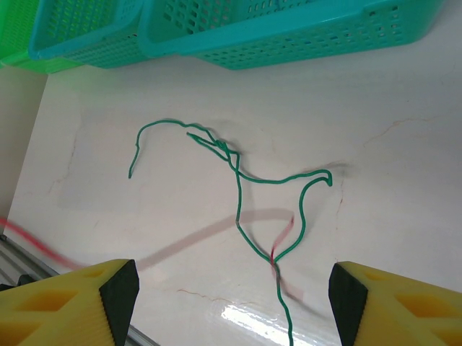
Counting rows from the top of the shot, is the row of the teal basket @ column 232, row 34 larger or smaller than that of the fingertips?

smaller

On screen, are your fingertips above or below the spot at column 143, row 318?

above

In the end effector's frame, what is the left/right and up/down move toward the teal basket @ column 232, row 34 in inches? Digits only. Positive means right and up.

0.0, 2.8

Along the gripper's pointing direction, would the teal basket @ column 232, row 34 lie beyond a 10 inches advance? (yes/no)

no

